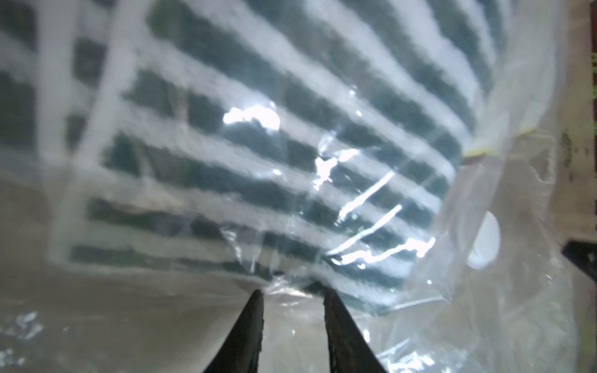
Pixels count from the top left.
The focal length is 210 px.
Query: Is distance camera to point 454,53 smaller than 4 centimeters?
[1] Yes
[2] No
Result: 2
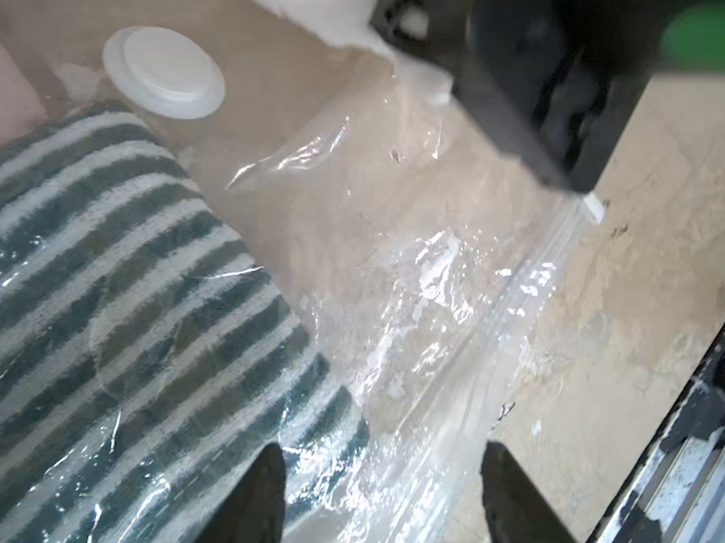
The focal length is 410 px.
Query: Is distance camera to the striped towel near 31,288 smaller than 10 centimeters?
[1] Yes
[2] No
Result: 2
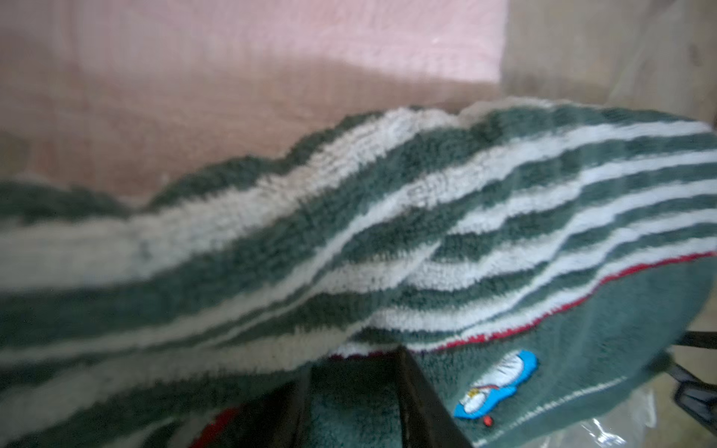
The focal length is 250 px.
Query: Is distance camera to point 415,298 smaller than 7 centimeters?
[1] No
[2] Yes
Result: 1
